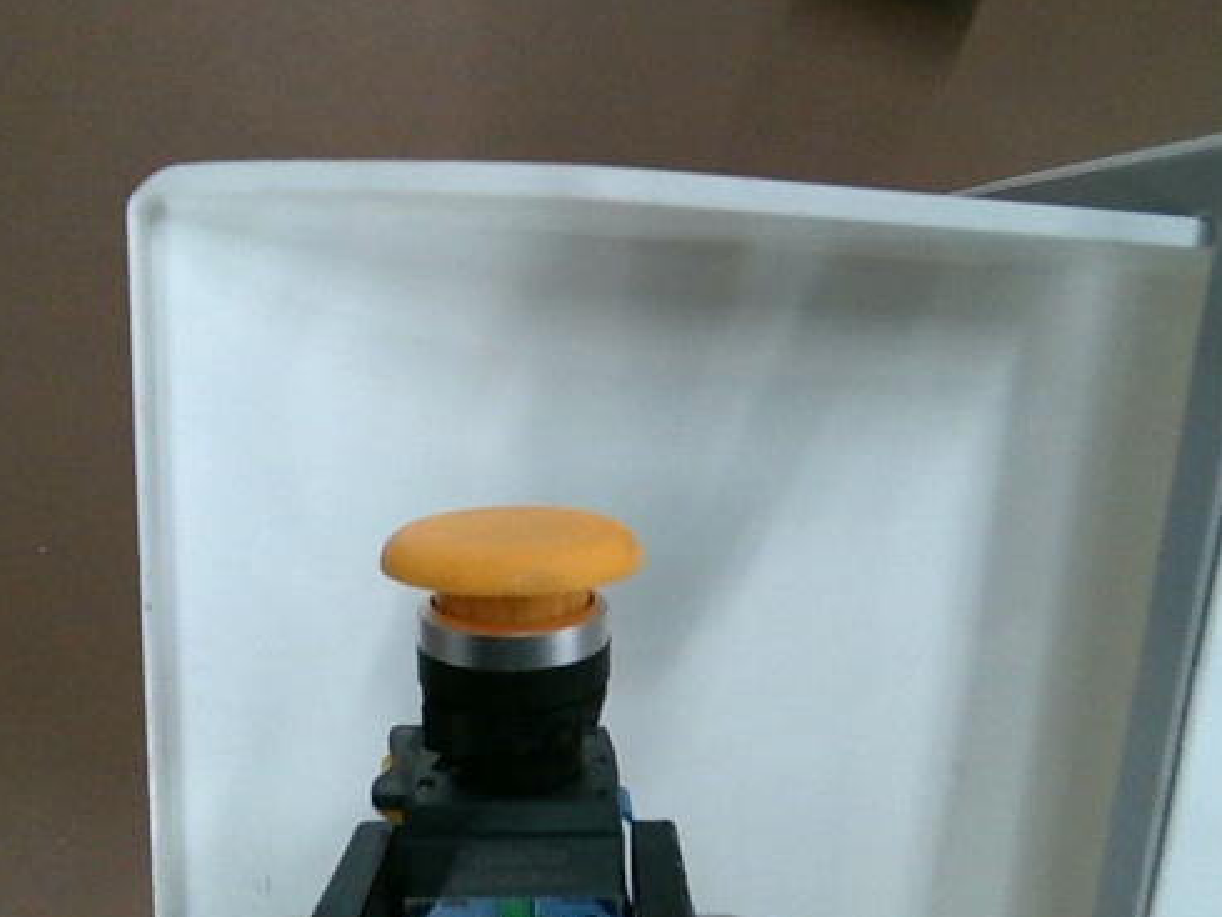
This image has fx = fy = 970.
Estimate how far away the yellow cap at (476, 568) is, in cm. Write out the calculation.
Actual size ≈ 3.8 cm
Edge pixels: (383, 568), (635, 568)
Size in pixels = 635 - 383 = 252 px
Distance = focal length × actual size / size in pixels = 970 × 3.8 / 252 = 14.6 cm
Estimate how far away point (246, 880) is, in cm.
21.3
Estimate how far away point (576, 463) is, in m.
0.206
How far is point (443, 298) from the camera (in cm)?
19.0
